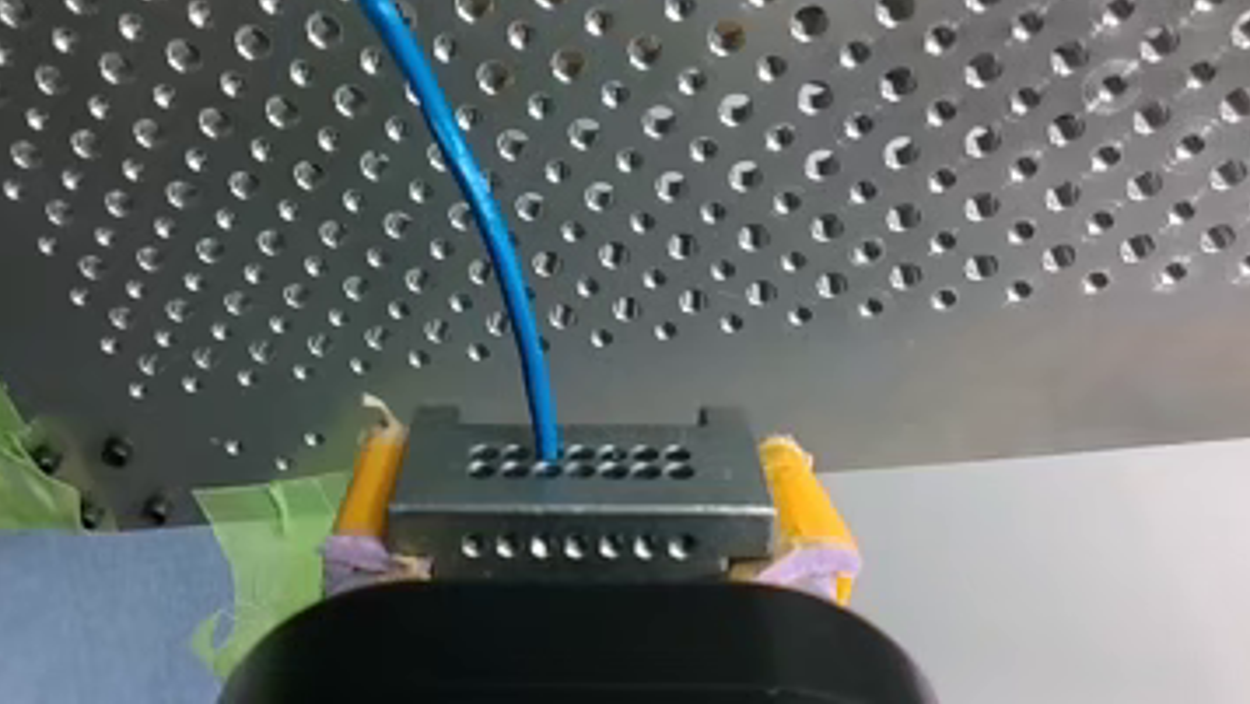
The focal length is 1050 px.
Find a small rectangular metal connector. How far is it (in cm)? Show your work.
Pixel: (649, 509)
Edge pixels: (397, 492), (768, 497)
Apparent span = sqrt((768 - 397)**2 + (497 - 492)**2) = 371 px
Real span ~ 4.2 cm
Distance from the camera = focal length * real span / apparent span = 1050 * 4.2 / 371 = 11.9 cm
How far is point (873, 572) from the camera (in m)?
0.388
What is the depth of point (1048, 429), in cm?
33.0
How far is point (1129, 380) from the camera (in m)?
0.314
